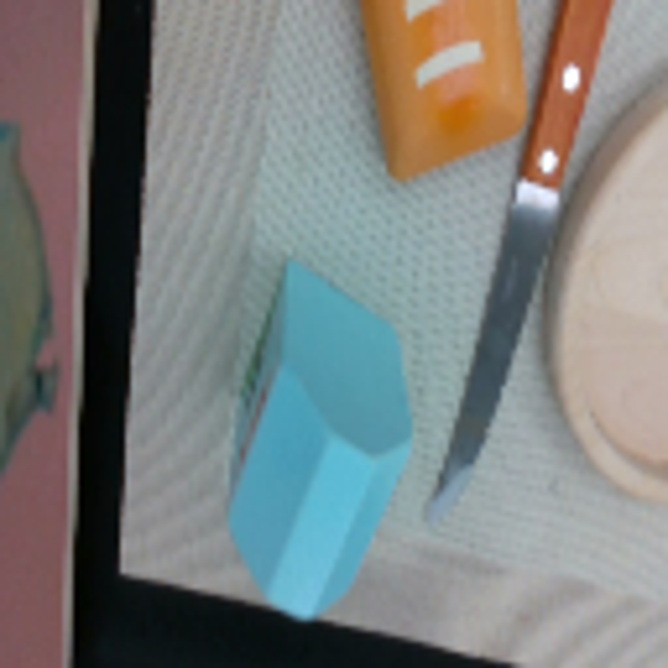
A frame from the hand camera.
I'm trying to tell which is farther from the camera, point (211,305) or point (451,555). -> Point (451,555).
What's the distance from my viewpoint to point (159,143)? -> 9.6 inches.
Is it point (164,169) or point (467,613) that's farther from the camera? -> Point (467,613).
Please report the distance between the lens and point (503,127). -> 9.0 inches.
